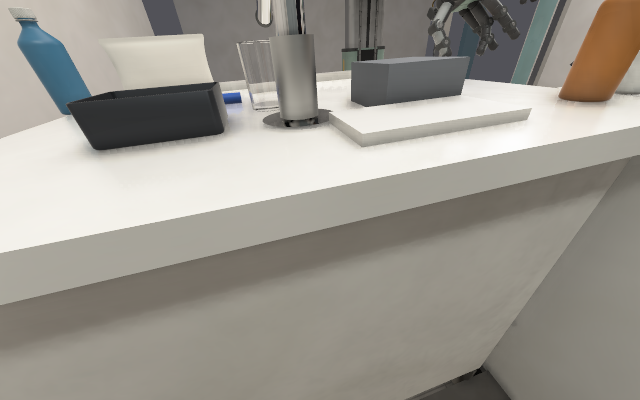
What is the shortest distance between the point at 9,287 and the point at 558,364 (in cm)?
87.4

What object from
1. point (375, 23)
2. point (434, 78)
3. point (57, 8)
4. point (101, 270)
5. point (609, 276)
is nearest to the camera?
point (101, 270)

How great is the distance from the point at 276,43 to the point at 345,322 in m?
0.371

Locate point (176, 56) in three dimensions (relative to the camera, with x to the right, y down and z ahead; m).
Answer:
(-0.345, -0.345, 0.552)

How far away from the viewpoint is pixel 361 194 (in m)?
0.168

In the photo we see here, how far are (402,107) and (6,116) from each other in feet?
3.306

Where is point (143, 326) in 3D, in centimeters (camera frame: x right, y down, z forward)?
(-17.5, 12.5, 22.8)

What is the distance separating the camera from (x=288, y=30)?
25.6 centimetres

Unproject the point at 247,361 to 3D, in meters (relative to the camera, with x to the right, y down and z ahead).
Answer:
(-0.099, 0.220, 0.313)

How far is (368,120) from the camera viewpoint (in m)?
0.246

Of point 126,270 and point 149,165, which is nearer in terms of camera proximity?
point 126,270

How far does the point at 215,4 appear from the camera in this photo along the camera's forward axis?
345.8 cm

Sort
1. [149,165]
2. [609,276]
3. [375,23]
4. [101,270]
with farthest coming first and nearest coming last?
[375,23]
[609,276]
[149,165]
[101,270]

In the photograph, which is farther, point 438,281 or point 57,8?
point 57,8

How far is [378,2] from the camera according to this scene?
1.145 m

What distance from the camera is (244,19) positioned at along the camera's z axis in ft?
11.937

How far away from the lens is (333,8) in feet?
12.747

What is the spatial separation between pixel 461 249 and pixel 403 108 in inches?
8.15

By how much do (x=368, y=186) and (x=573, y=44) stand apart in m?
3.756

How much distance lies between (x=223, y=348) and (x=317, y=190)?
0.841ft

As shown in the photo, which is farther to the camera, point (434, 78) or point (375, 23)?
point (375, 23)

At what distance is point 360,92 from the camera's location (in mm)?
370

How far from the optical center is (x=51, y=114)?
0.756 metres
